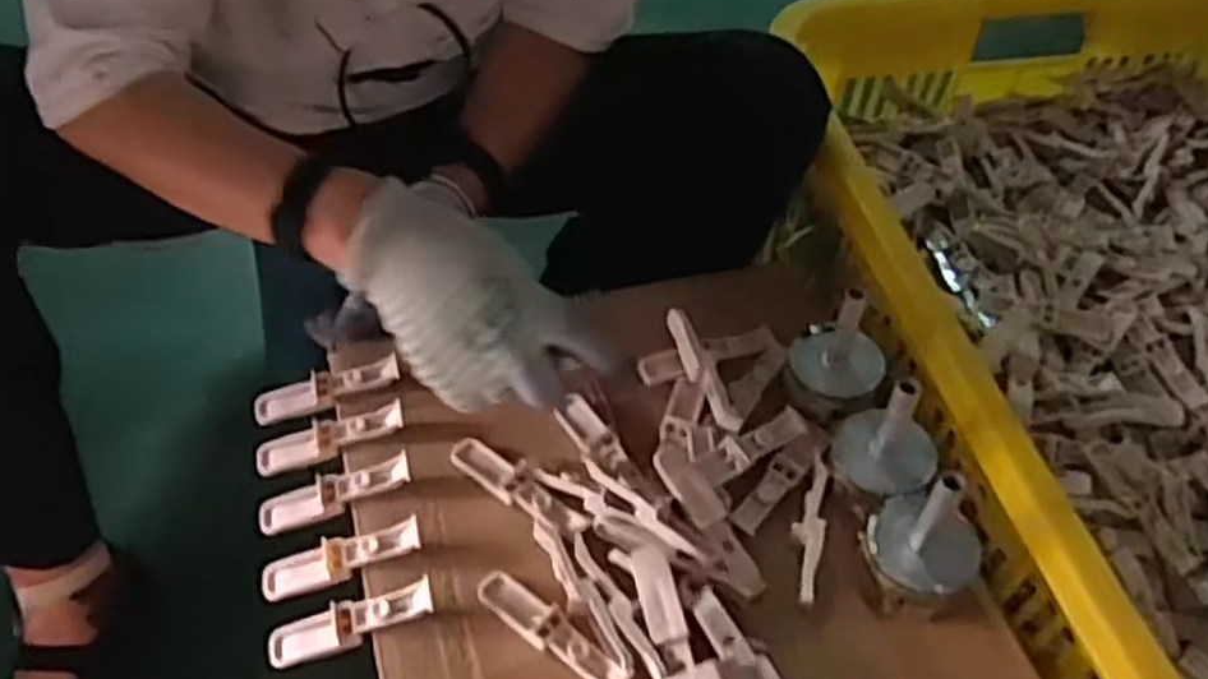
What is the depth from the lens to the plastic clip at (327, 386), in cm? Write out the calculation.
Edge pixels: (254, 417), (398, 363)
Real span across the line of sight ≈ 10.3 cm
Apparent span = sqrt((398 - 254)^2 + (417 - 363)^2) = 154 px
Focal length ≈ 1020 px
Depth = focal length * real span / apparent span = 1020 * 10.3 / 154 = 68.2 cm
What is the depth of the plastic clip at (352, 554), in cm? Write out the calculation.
Edge pixels: (261, 588), (420, 529)
Real span across the line of sight ≈ 10.0 cm
Apparent span = sqrt((420 - 261)^2 + (588 - 529)^2) = 170 px
Depth = focal length * real span / apparent span = 1020 * 10.0 / 170 = 60.0 cm
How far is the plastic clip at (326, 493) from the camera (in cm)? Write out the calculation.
Edge pixels: (259, 525), (409, 463)
Real span across the line of sight ≈ 10.1 cm
Apparent span = sqrt((409 - 259)^2 + (525 - 463)^2) = 162 px
Depth = focal length * real span / apparent span = 1020 * 10.1 / 162 = 63.6 cm
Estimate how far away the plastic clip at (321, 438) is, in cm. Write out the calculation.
Edge pixels: (256, 468), (403, 409)
Real span across the line of sight ≈ 10.3 cm
Apparent span = sqrt((403 - 256)^2 + (468 - 409)^2) = 158 px
Depth = focal length * real span / apparent span = 1020 * 10.3 / 158 = 66.5 cm
